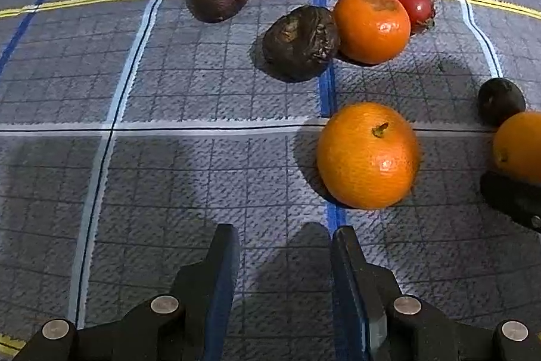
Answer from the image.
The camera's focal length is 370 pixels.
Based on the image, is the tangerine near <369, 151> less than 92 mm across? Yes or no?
yes

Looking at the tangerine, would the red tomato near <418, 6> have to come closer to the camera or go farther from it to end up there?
closer

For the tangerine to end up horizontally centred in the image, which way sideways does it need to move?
left

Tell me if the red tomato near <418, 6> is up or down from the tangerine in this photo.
up

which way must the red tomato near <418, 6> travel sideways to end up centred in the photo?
left

